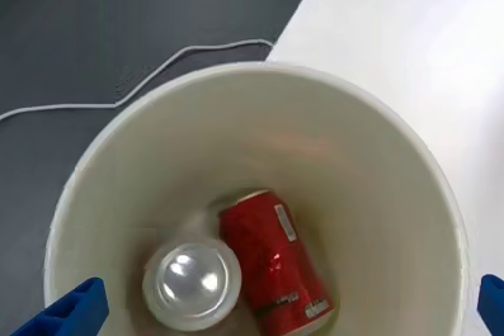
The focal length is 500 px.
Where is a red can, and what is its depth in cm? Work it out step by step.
Pixel: (276, 264)
Edges: (242, 199), (302, 330)
Size in pixels = √((302 − 242)² + (330 − 199)²) = 144 px
Actual size ≈ 10.7 cm
Distance from the camera = focal length × actual size / size in pixels = 500 × 10.7 / 144 = 37.2 cm
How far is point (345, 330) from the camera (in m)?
0.35
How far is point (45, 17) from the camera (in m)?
1.37
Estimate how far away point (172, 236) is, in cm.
40.4
